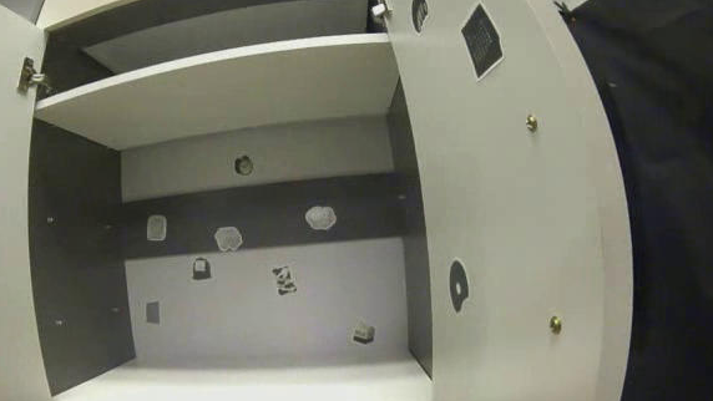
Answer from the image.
The actual distance between the spot at [217, 301] and the spot at [373, 197] is close to 344 millimeters.
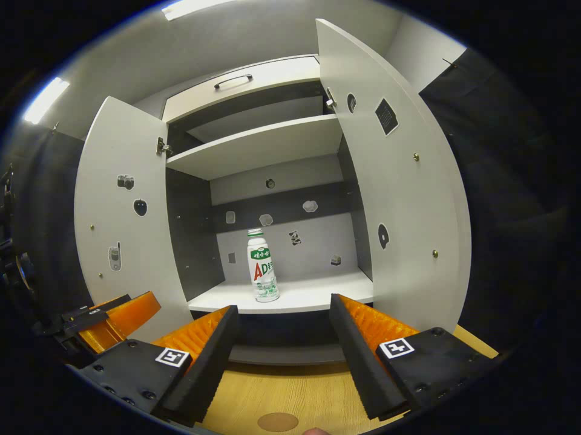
The actual distance between the spot at [281, 257] and the spot at [165, 179] is close to 486 millimeters.
